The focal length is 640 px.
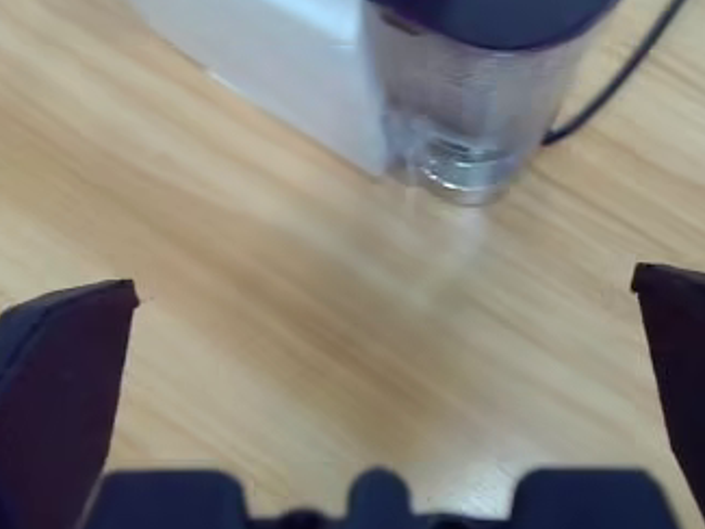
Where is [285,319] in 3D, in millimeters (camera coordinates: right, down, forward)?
(-38, 31, 364)

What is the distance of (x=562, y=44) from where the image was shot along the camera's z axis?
204 millimetres

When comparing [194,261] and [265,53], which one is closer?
[265,53]

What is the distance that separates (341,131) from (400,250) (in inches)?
2.93

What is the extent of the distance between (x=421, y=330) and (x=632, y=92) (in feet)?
0.599

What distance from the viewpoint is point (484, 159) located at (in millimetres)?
302

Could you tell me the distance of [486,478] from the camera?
1.093 feet

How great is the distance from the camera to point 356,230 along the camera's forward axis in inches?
14.60

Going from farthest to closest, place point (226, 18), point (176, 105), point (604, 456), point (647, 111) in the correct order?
point (176, 105), point (647, 111), point (604, 456), point (226, 18)

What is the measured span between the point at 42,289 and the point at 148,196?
0.082 metres

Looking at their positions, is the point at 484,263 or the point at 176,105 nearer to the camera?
the point at 484,263

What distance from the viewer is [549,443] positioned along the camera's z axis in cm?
33.3

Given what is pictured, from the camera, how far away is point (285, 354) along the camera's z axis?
35.9 centimetres

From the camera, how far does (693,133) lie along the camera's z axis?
0.363 m

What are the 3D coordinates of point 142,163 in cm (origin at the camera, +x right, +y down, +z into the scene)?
(-12.4, -5.9, 39.3)

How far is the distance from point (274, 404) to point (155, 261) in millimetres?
109

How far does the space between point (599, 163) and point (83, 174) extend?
0.301 meters

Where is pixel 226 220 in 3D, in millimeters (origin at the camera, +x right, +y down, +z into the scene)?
(-73, -25, 380)

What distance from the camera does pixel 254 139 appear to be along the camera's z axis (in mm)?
389

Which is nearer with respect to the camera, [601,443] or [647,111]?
[601,443]

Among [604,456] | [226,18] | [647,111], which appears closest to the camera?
[226,18]

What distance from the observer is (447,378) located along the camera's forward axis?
347mm

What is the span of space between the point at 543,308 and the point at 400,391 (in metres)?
0.091
